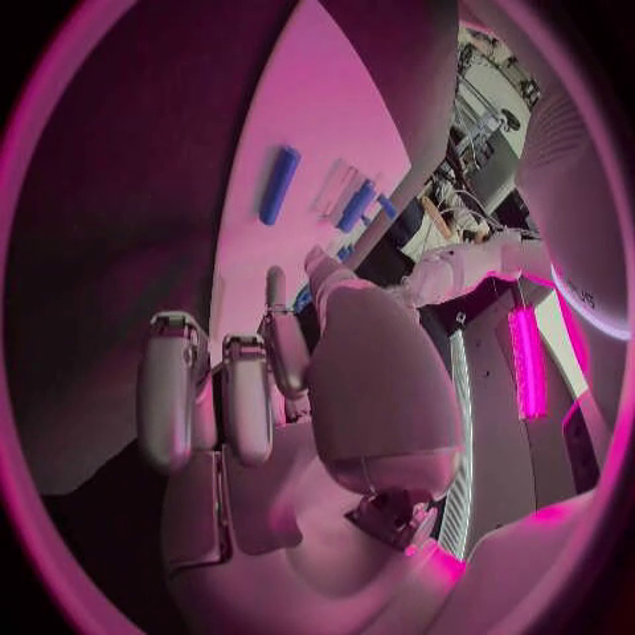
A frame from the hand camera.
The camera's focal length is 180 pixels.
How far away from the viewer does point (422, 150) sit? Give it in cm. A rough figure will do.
28 cm

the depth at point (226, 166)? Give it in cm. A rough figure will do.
9 cm

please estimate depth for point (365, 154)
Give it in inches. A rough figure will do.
7 in

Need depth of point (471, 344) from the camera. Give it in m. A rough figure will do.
2.03 m

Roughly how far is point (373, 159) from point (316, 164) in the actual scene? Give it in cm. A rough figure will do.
11 cm

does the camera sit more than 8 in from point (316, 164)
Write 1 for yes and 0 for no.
0

